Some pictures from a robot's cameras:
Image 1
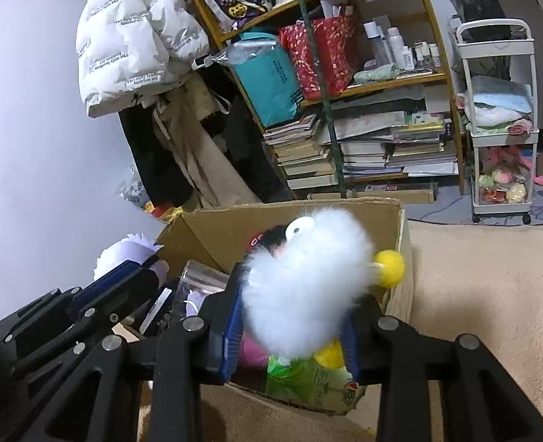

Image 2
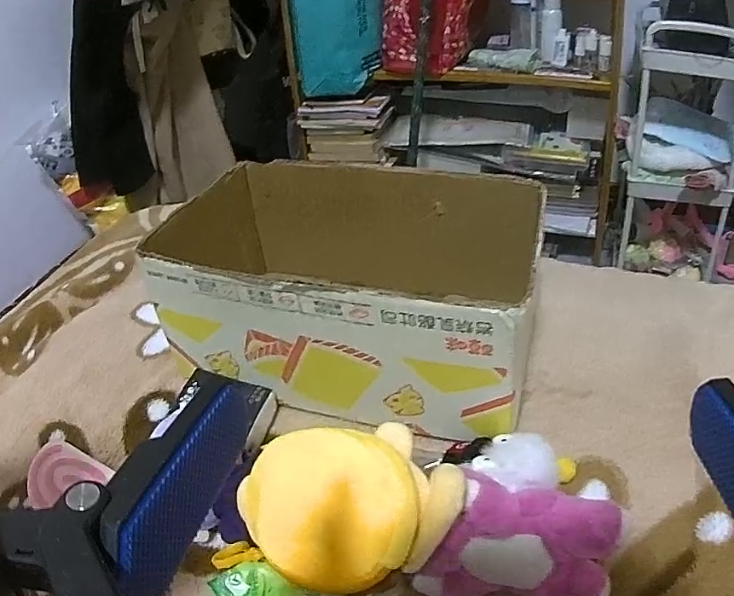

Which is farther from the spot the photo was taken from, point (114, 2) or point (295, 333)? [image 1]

Point (114, 2).

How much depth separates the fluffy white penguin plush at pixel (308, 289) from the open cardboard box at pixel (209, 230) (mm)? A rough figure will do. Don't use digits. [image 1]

Two hundred sixteen millimetres.

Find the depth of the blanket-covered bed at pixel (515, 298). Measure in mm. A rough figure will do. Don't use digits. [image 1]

One hundred sixty-five millimetres.

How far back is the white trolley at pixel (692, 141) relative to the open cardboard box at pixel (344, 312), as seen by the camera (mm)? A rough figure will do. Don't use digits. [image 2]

Four hundred seventy-two millimetres.

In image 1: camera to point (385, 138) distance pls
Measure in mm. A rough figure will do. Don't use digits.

Eight hundred eighteen millimetres.

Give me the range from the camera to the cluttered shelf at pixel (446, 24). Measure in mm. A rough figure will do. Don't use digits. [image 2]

Eight hundred eighty millimetres.

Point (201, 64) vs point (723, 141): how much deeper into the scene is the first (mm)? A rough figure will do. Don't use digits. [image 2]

Two hundred ninety-one millimetres.

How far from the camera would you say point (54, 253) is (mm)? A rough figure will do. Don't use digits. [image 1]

Nine hundred twenty-two millimetres.

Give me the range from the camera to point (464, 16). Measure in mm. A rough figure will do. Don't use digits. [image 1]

Three hundred seventy-two millimetres.

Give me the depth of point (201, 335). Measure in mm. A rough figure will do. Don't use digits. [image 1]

Seventy-six millimetres.

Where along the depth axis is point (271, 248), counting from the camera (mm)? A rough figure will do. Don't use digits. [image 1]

One hundred six millimetres.

